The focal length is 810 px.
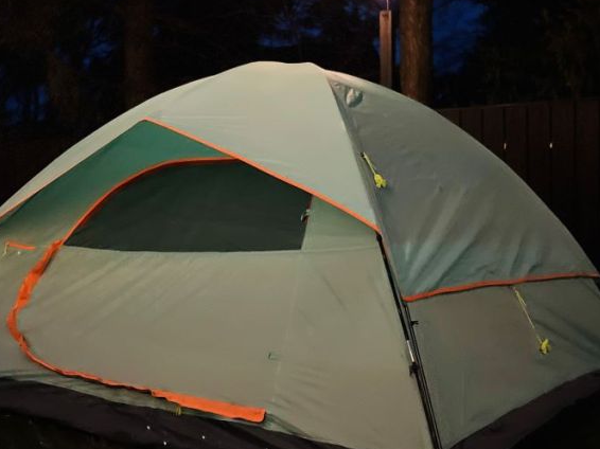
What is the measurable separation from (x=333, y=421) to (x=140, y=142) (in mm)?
1833

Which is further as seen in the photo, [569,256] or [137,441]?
[569,256]

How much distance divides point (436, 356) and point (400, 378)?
0.62ft

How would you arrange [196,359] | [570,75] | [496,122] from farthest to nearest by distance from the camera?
[570,75]
[496,122]
[196,359]

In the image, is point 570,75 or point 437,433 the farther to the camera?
point 570,75

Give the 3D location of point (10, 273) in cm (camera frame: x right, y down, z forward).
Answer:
(-146, 25, 399)

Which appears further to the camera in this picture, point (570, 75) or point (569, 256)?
point (570, 75)

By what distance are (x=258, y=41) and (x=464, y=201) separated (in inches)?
337

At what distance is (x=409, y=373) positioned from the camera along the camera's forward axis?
2.90 m

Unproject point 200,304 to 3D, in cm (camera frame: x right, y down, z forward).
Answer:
(-42, 34, 343)

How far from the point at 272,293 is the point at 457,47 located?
7.99 meters

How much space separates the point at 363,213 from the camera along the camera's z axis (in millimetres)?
3078

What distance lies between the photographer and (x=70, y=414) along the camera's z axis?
11.7 ft

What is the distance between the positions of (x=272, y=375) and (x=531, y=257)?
1373 mm

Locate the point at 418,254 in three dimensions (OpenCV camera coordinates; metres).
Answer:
(0.46, 0.12, 3.18)

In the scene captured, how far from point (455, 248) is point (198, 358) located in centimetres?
115

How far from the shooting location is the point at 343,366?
303 centimetres

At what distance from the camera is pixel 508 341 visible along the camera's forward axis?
11.2 feet

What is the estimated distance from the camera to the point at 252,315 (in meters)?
3.28

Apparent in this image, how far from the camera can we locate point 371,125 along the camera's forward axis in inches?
142

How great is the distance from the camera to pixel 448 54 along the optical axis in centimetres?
1063

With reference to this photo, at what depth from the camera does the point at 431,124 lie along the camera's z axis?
4010mm

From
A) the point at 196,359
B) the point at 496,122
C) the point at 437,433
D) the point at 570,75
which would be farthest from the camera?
the point at 570,75
